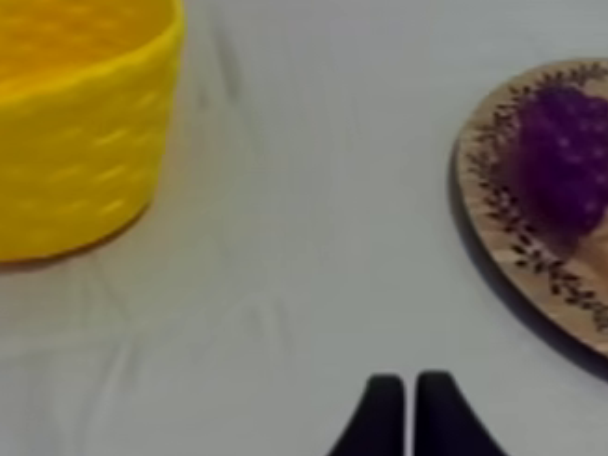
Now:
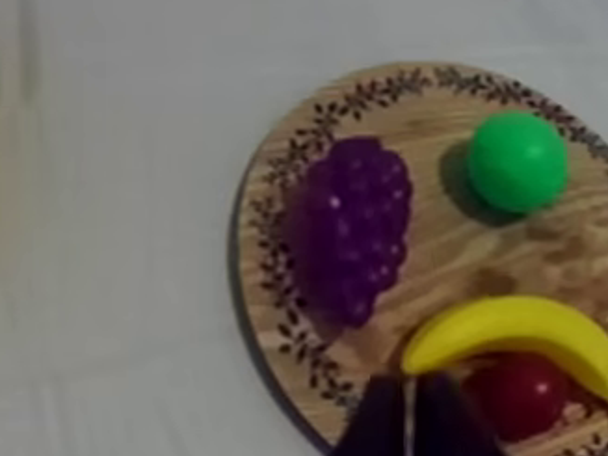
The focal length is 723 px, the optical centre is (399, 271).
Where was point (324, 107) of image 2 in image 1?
[519, 89]
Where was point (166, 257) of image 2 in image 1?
[388, 206]
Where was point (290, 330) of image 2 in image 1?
[524, 249]
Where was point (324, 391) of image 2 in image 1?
[567, 298]
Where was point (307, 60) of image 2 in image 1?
[494, 68]
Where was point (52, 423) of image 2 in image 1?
[276, 341]
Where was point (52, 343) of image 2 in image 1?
[276, 275]
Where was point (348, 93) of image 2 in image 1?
[538, 80]
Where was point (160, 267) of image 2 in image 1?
[384, 213]
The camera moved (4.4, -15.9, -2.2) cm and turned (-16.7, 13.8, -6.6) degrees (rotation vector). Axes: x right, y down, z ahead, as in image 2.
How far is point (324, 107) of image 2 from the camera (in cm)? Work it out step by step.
In image 1: (519, 89)
Lens distortion: too large to triangulate
Depth by eye ≈ 48.6 cm
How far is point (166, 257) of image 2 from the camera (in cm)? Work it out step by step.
In image 1: (388, 206)
Lens distortion: too large to triangulate
Depth by eye ≈ 41.5 cm
